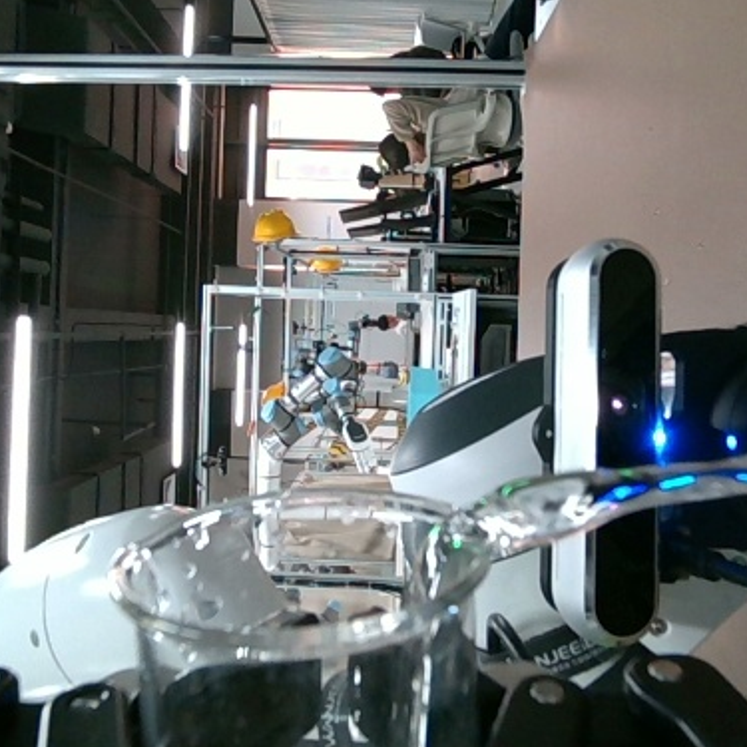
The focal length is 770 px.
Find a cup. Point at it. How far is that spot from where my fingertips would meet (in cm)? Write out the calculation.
Where the fingertips would meet: pixel (340, 616), depth ≈ 16.4 cm
Cup: pixel (269, 720), depth ≈ 9.6 cm
Ahead = object depth - fingertip depth = 9.6 - 16.4 = -6.8 cm
Right of the fingertips ≈ -0.4 cm
Down from the fingertips ≈ -1.1 cm
Distance = sqrt(ahead^2 + right^2 + down^2) = sqrt((-6.8)^2 + (-0.4)^2 + (-1.1)^2) = 6.9 cm
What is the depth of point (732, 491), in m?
0.195
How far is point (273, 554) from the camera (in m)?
0.134
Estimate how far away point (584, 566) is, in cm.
19.5
